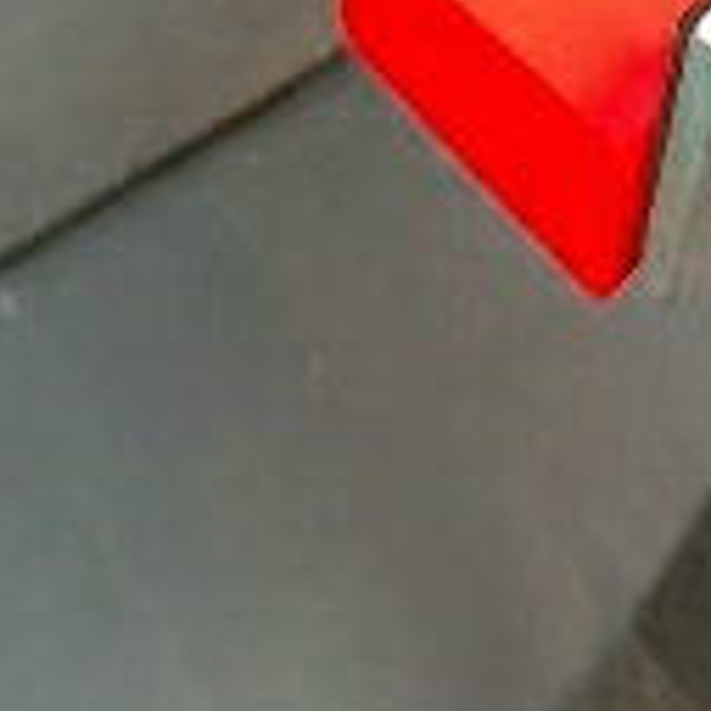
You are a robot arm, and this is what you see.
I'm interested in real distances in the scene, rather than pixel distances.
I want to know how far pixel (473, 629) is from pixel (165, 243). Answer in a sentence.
A straight line from pixel (473, 629) to pixel (165, 243) would be 15.3 centimetres long.
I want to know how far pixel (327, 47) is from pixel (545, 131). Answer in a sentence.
A straight line from pixel (327, 47) to pixel (545, 131) would be 24.9 centimetres long.
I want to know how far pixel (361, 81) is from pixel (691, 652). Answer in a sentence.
A straight line from pixel (361, 81) to pixel (691, 652) would be 21.4 centimetres long.
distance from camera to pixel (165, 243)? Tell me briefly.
The depth of pixel (165, 243) is 32.6 centimetres.
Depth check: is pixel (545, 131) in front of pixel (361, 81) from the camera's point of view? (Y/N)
Y
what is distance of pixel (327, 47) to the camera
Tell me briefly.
Pixel (327, 47) appears at a camera distance of 35.9 centimetres.
